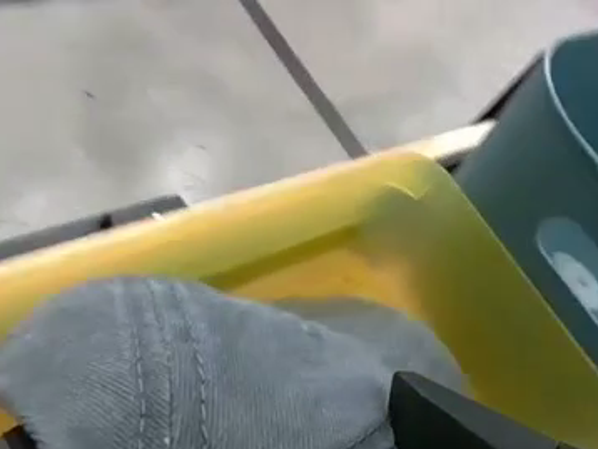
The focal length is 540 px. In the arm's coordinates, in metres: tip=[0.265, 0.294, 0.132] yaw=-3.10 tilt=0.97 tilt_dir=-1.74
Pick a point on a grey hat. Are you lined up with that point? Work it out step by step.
Grey hat: pixel (238, 443)
Where the gripper would land if it went straight down: (274, 399)
Gap right in the picture ≈ -0.012 m
Gap up in the picture ≈ -0.015 m
Picture right, in the arm's axes = (cos(yaw), sin(yaw)) = (cos(-3.10), sin(-3.10)) = (-0.999, -0.042)
Picture up, in the arm's axes = (-sin(yaw), cos(yaw)) = (0.042, -0.999)
Move = gap right × picture right + gap up × picture up = -0.012 × (-0.999, -0.042) + (-0.015) × (0.042, -0.999) = (0.011, 0.015) m
Target = tip + move = (0.265, 0.294) + (0.011, 0.015) = (0.276, 0.309) m
Length of the move = √(0.011² + 0.015²) = 0.019 m
Lined up (within 0.02 m)? 0.019 < 0.02, so yes
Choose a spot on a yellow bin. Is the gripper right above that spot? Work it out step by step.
Yellow bin: pixel (366, 231)
Where the gripper would land if it went straight down: (274, 399)
Gap right in the picture ≈ 0.096 m
Gap up in the picture ≈ 0.147 m
Picture right, in the arm's axes = (cos(yaw), sin(yaw)) = (cos(-3.10), sin(-3.10)) = (-0.999, -0.042)
Picture up, in the arm's axes = (-sin(yaw), cos(yaw)) = (0.042, -0.999)
Move = gap right × picture right + gap up × picture up = 0.096 × (-0.999, -0.042) + 0.147 × (0.042, -0.999) = (-0.090, -0.151) m
Target = tip + move = (0.265, 0.294) + (-0.090, -0.151) = (0.175, 0.143) m
Length of the move = √((-0.090)² + (-0.151)²) = 0.176 m
Lined up (within 0.02 m)? 0.176 ≥ 0.02, so no
